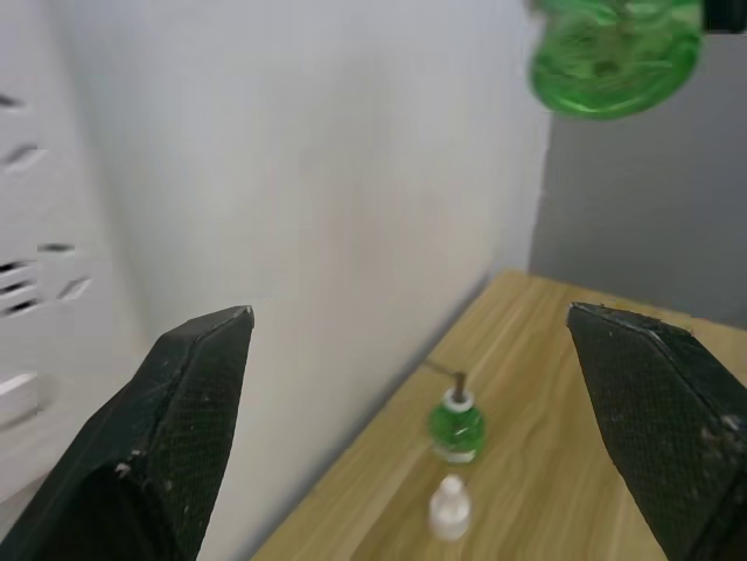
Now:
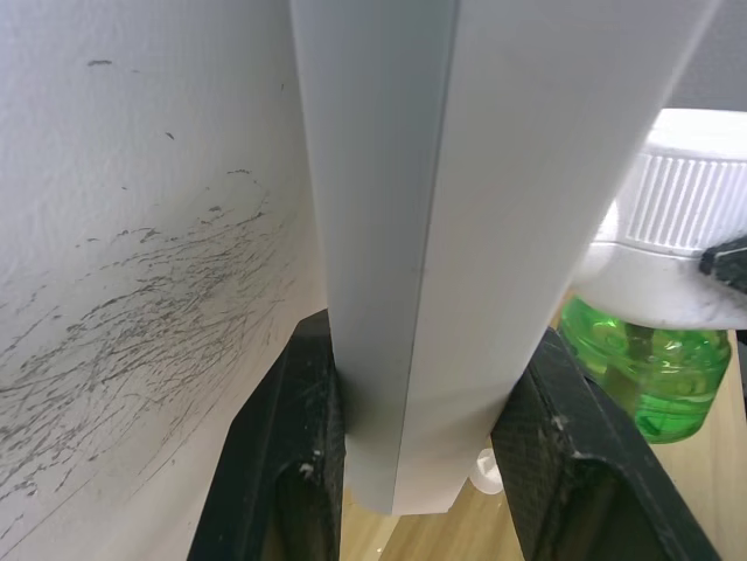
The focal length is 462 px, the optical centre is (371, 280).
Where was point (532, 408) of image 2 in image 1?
on the gripper
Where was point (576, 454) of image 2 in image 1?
moved
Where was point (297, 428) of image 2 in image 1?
on the gripper
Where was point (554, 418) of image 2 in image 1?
on the gripper
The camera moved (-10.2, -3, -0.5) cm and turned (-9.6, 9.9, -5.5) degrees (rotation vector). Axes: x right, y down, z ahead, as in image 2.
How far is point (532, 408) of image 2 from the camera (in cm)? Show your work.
Same point in image 1: it moves with the camera, so can't triangulate
Depth: about 6.4 cm
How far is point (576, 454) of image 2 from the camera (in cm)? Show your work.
Same point in image 1: it moved, so can't triangulate
Depth: about 5.7 cm
